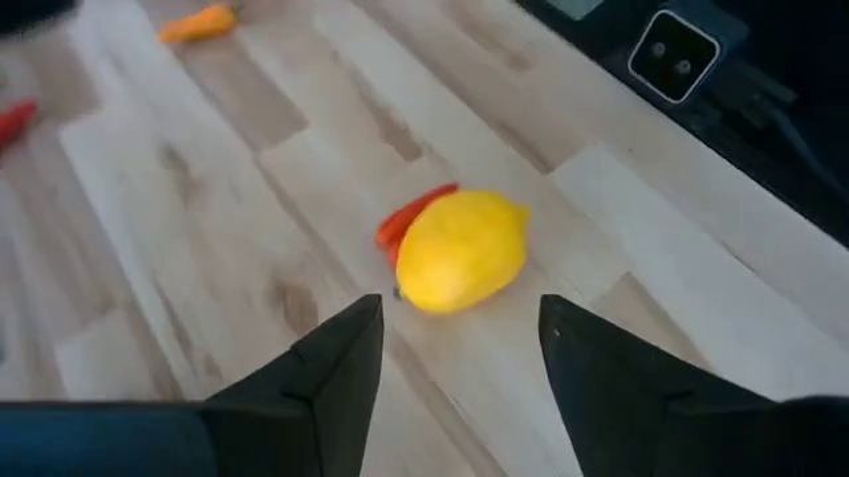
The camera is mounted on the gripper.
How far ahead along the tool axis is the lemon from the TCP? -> around 7.5 cm
